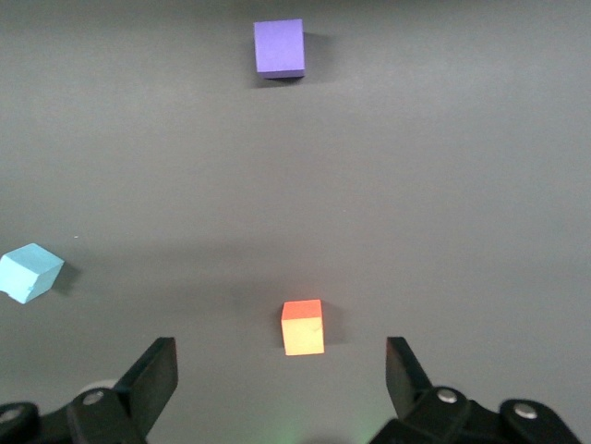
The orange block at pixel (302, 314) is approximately 2.4 in in width.
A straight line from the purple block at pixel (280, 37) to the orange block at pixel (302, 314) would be 15.3 in long.
